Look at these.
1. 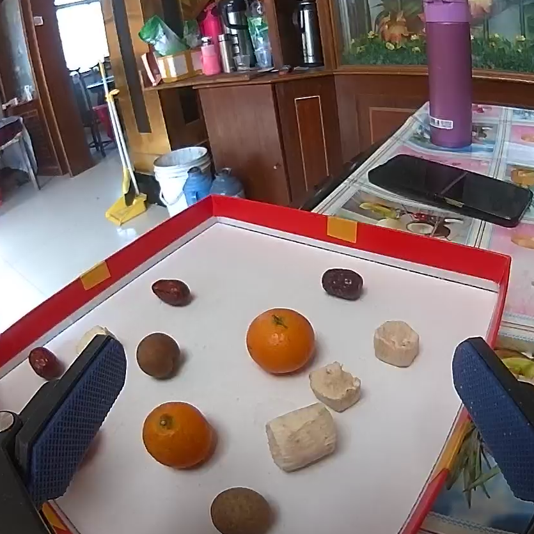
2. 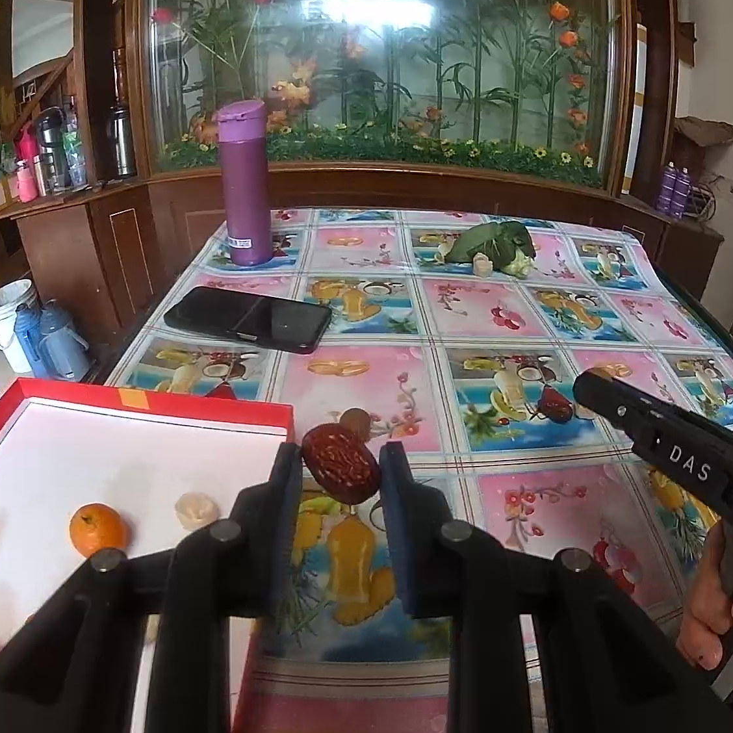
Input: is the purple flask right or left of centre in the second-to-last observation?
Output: right
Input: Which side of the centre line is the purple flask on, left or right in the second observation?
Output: left
